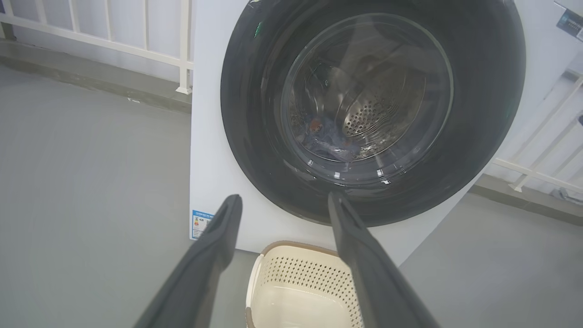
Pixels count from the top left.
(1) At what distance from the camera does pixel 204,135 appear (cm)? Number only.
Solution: 41.6
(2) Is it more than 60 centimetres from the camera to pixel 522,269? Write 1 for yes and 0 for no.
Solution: 1
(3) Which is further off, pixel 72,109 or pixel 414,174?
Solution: pixel 72,109
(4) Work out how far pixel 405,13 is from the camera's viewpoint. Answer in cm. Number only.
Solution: 29.7
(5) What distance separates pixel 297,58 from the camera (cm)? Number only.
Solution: 35.2
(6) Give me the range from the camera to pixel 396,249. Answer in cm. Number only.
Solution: 57.9
